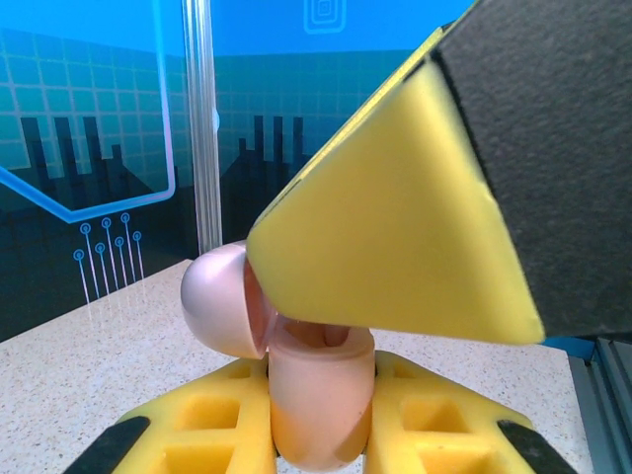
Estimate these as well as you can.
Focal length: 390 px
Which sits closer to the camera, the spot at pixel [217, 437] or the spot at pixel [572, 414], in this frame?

the spot at pixel [217, 437]

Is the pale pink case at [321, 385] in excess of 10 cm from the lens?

no

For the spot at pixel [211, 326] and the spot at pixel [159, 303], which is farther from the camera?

the spot at pixel [159, 303]

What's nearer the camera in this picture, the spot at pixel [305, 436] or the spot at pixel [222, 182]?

the spot at pixel [305, 436]

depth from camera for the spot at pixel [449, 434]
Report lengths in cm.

6.1 cm

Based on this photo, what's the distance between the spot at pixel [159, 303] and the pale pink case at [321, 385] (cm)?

63.4 cm

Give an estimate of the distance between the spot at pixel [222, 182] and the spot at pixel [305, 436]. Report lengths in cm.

79.4 cm

